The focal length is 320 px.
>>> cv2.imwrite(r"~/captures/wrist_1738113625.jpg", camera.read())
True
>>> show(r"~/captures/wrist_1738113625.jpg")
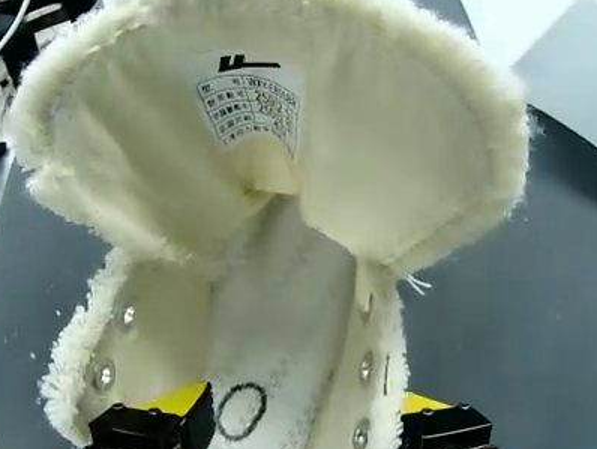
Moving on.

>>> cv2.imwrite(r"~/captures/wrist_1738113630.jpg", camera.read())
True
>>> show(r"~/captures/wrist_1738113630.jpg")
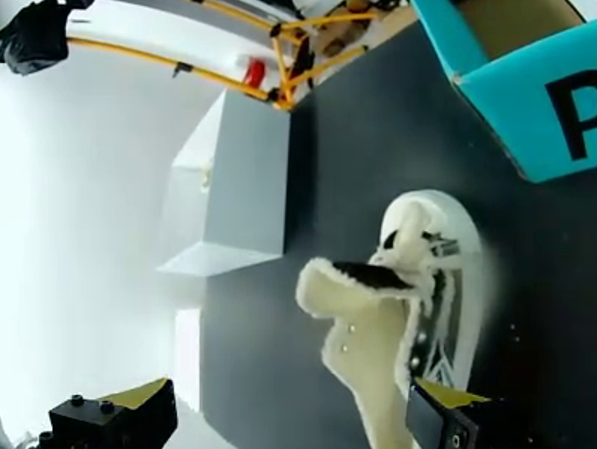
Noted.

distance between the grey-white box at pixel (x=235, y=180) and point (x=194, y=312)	939 millimetres
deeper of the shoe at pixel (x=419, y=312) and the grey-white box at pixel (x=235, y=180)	The grey-white box
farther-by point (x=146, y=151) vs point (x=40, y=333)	522 millimetres
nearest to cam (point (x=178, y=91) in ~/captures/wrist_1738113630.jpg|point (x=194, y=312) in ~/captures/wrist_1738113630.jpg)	Point (x=194, y=312) in ~/captures/wrist_1738113630.jpg
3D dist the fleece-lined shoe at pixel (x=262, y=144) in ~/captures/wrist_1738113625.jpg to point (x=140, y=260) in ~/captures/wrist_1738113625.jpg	44 millimetres
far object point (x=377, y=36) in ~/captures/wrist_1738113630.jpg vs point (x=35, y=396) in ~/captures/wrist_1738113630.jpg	Point (x=377, y=36) in ~/captures/wrist_1738113630.jpg
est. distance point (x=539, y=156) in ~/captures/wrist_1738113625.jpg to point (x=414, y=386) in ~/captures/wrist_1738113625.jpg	217 millimetres
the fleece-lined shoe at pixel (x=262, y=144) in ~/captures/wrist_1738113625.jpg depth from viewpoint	85 millimetres
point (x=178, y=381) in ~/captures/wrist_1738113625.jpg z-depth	116 millimetres
